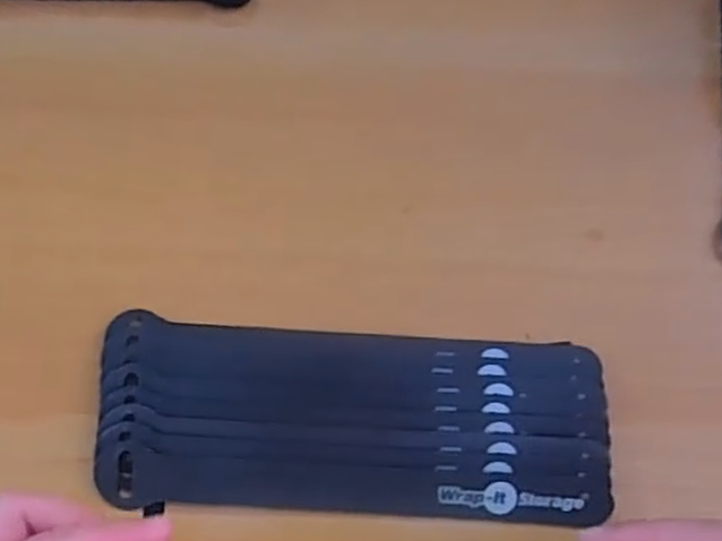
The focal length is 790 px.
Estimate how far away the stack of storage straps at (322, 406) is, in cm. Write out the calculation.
Edge pixels: (99, 410), (610, 426)
Real size ≈ 20.6 cm
Size in the image = √((610 - 99)² + (426 - 410)²) = 511 px
Distance from the camera = focal length · real size / size in the image = 790 · 20.6 / 511 = 31.8 cm
